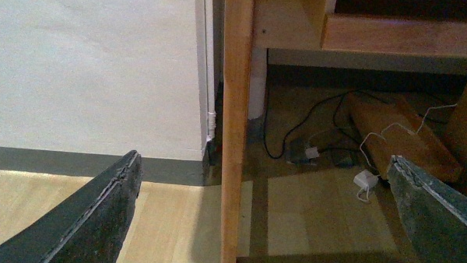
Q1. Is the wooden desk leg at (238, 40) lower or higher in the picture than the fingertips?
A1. higher

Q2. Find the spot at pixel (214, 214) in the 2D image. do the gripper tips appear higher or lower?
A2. higher

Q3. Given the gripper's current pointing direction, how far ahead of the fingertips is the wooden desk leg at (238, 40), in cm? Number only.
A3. 34.6

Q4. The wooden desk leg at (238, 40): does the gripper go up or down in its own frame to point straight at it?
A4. down

